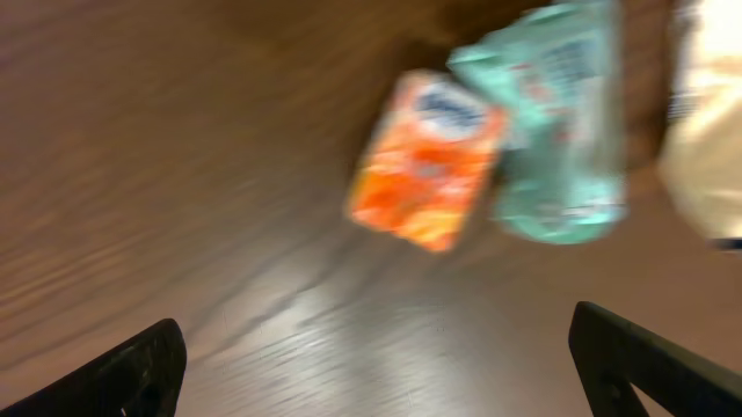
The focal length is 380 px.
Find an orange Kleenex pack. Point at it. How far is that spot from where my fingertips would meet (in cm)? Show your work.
Where the fingertips would meet: at (366, 344), depth: about 9.5 cm
Orange Kleenex pack: at (429, 158), depth: about 17.8 cm
Ahead = object depth - fingertip depth = 17.8 - 9.5 = 8.3 cm
Right of the fingertips: about 2.9 cm
Down from the fingertips: about -5.8 cm
Total distance = sqrt(ahead^2 + right^2 + down^2) = sqrt(8.3^2 + 2.9^2 + (-5.8)^2) = 10.5 cm
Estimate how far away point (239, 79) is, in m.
0.188
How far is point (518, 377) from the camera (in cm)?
24.1
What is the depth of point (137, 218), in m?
0.204
